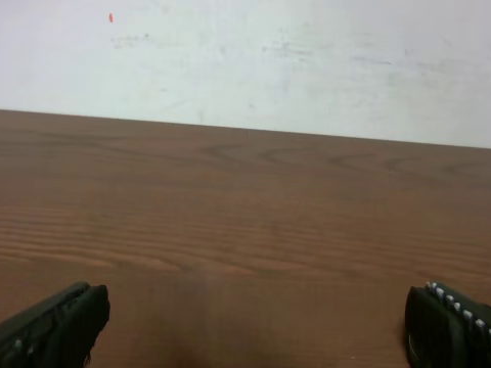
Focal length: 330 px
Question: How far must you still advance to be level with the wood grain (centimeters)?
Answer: roughly 23.4 cm

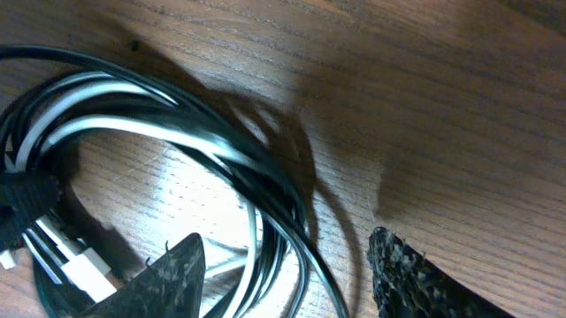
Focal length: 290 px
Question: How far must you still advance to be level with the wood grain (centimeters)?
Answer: roughly 2.2 cm

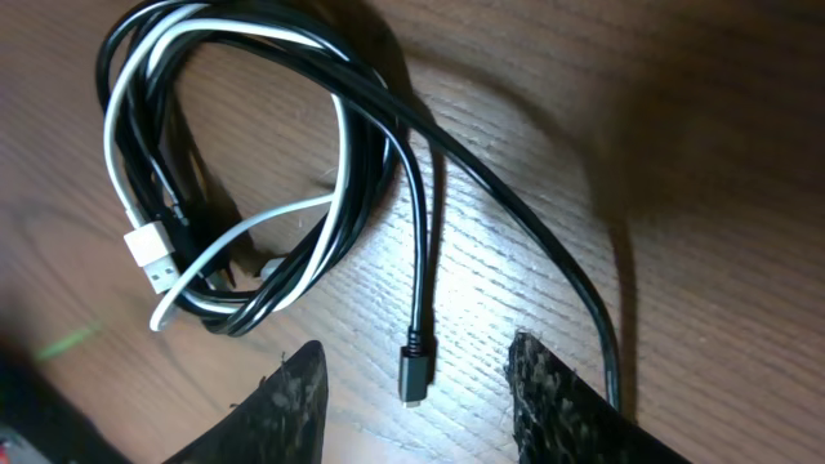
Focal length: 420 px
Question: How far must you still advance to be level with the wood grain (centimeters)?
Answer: roughly 3.5 cm

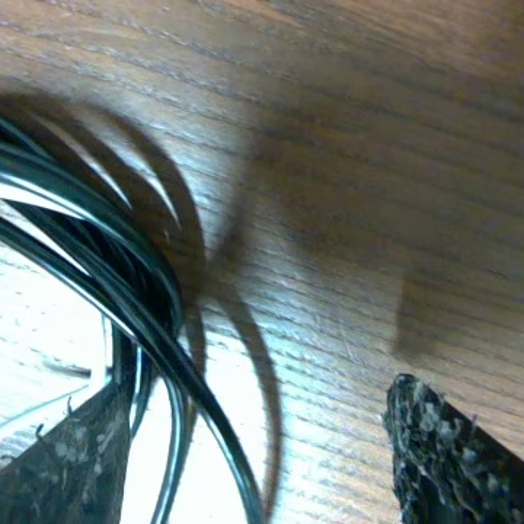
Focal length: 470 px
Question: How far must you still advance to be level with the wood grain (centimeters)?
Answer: roughly 2.3 cm

